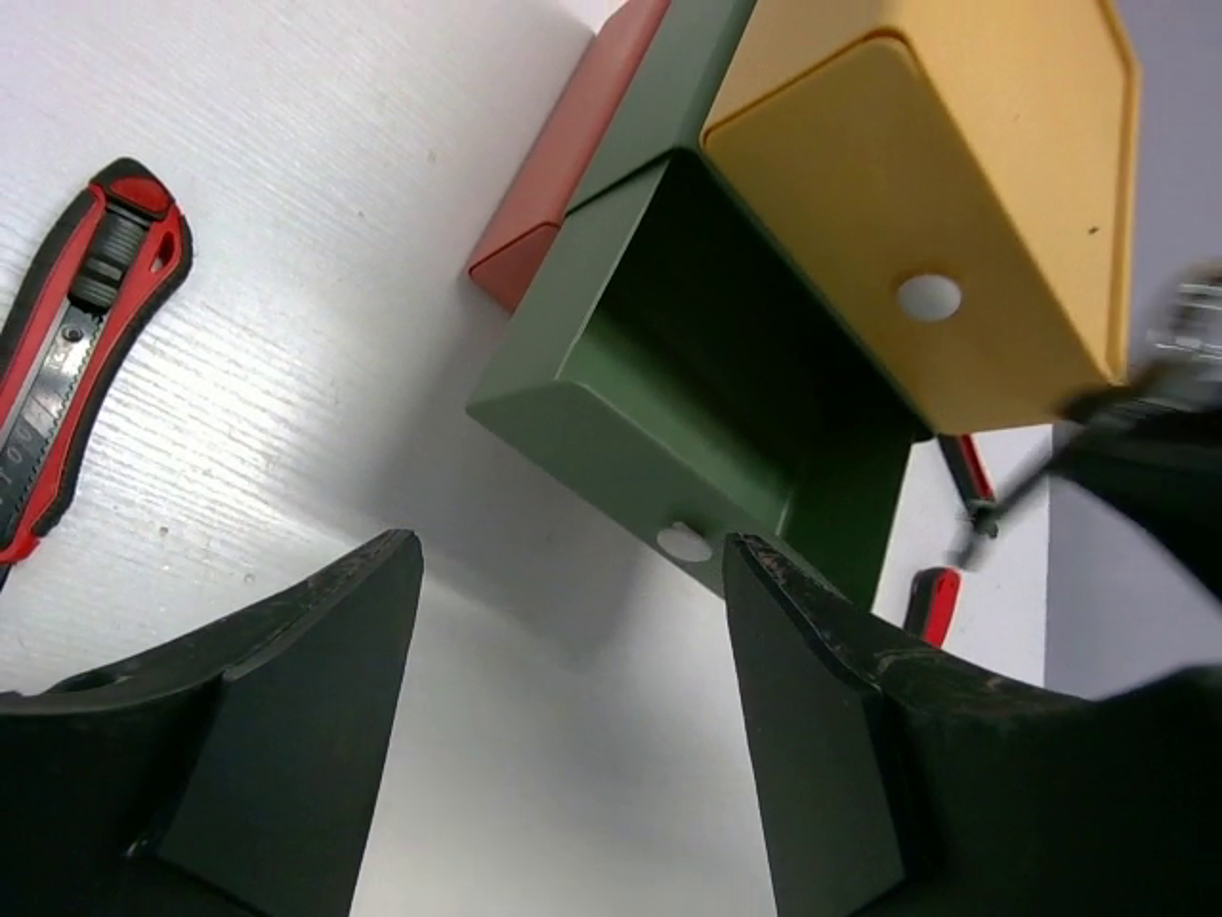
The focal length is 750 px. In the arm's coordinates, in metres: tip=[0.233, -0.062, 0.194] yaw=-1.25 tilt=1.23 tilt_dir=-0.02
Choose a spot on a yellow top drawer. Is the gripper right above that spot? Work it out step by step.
Yellow top drawer: pixel (905, 138)
Going straight down, the gripper lands at: (252, 583)
Error right in the image ≈ 0.103 m
Error up in the image ≈ 0.127 m
Image right, in the arm's axes = (cos(yaw), sin(yaw)) = (cos(-1.25), sin(-1.25)) = (0.315, -0.949)
Image up, in the arm's axes = (-sin(yaw), cos(yaw)) = (0.949, 0.315)
Move = error right × image right + error up × image up = 0.103 × (0.315, -0.949) + 0.127 × (0.949, 0.315) = (0.153, -0.058) m
Goal = tip + move = (0.233, -0.062) + (0.153, -0.058) = (0.386, -0.120) m
Length of the move = √(0.153² + (-0.058)²) = 0.164 m
Lined up (within 0.02 m)? 0.164 ≥ 0.02, so no
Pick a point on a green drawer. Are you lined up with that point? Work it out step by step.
Green drawer: pixel (673, 373)
Going straight down, the gripper lands at: (252, 583)
Error right in the image ≈ 0.143 m
Error up in the image ≈ 0.095 m
Image right, in the arm's axes = (cos(yaw), sin(yaw)) = (cos(-1.25), sin(-1.25)) = (0.315, -0.949)
Image up, in the arm's axes = (-sin(yaw), cos(yaw)) = (0.949, 0.315)
Move = error right × image right + error up × image up = 0.143 × (0.315, -0.949) + 0.095 × (0.949, 0.315) = (0.135, -0.106) m
Goal = tip + move = (0.233, -0.062) + (0.135, -0.106) = (0.368, -0.168) m
Length of the move = √(0.135² + (-0.106)²) = 0.172 m
Lined up (within 0.02 m)? 0.172 ≥ 0.02, so no
